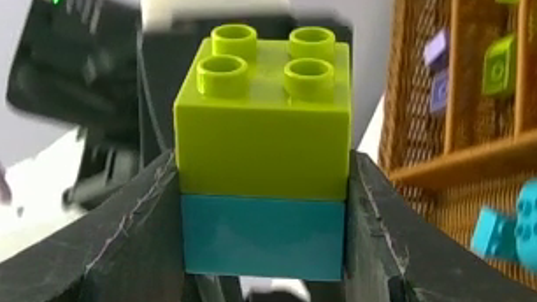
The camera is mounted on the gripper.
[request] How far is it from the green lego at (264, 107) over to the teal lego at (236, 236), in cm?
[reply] The direct distance between the green lego at (264, 107) and the teal lego at (236, 236) works out to 2.7 centimetres.
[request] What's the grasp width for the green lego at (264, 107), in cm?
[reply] To grasp the green lego at (264, 107), the gripper must open about 3.1 centimetres.
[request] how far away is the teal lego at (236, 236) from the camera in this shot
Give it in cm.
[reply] The teal lego at (236, 236) appears at a camera distance of 12.9 centimetres.
